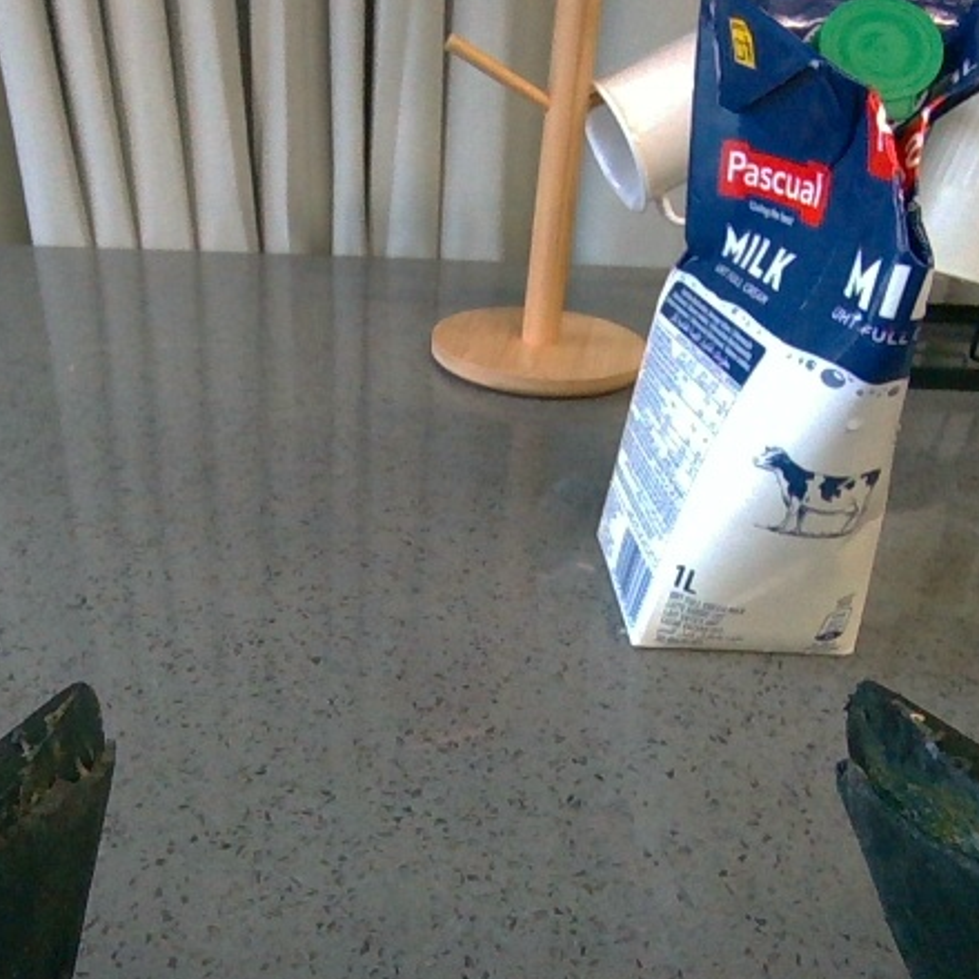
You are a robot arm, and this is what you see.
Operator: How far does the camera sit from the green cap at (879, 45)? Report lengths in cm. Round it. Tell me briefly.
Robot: From the viewpoint of this photo, the green cap at (879, 45) is 21 centimeters away.
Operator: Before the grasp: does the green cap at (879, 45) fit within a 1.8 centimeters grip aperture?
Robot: Nope.
